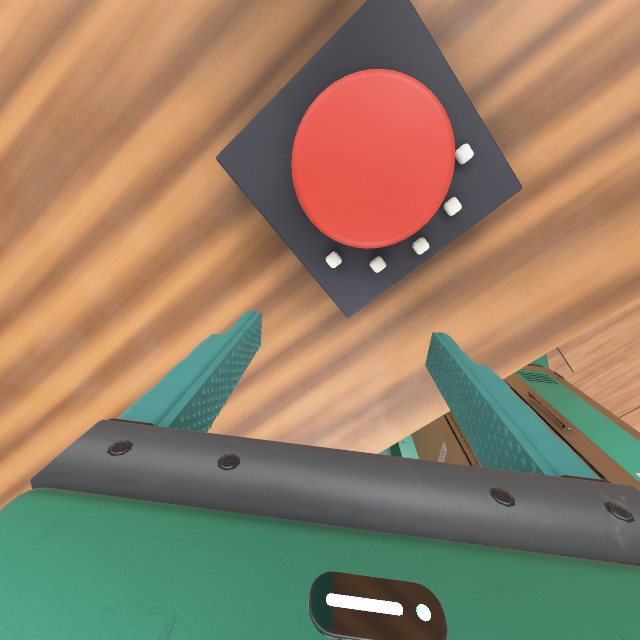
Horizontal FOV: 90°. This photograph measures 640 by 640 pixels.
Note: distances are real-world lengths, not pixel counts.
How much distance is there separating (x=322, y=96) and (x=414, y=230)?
7.2 cm

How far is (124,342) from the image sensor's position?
0.264 meters

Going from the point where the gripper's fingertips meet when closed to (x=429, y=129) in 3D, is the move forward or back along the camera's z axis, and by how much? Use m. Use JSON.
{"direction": "back", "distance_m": 0.067}

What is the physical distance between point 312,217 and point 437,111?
2.76 inches

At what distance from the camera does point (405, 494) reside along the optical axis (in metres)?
0.065

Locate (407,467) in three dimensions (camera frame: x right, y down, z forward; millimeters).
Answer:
(20, 34, 72)

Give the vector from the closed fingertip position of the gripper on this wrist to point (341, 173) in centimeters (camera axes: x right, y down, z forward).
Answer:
(-0.6, -8.1, -6.0)

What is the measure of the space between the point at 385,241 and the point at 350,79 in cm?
7.0

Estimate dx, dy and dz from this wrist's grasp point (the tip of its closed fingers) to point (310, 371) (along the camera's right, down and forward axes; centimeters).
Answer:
(-2.4, 3.0, 5.5)

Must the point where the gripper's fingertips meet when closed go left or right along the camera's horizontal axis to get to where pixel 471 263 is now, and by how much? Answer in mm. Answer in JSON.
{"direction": "right", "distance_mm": 93}

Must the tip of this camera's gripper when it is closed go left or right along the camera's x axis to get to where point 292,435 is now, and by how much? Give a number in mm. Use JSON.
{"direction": "left", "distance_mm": 40}

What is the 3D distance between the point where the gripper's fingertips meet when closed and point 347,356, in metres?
0.052

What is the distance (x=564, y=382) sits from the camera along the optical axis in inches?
32.53

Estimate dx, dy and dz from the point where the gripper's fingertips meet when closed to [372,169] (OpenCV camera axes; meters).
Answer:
(0.008, -0.082, -0.061)

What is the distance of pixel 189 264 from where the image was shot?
24.0cm

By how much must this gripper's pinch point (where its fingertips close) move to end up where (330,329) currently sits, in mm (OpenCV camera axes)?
(-8, -5, 43)

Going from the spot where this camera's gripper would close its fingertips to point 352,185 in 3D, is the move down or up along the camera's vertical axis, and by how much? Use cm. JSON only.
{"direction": "up", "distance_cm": 7.6}

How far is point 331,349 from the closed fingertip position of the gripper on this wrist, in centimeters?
5.0

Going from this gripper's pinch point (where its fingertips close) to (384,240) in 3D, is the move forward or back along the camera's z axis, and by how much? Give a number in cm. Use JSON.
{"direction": "back", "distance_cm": 5.1}

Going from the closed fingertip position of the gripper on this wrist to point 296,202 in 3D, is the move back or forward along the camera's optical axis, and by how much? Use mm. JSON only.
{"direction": "back", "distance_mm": 28}
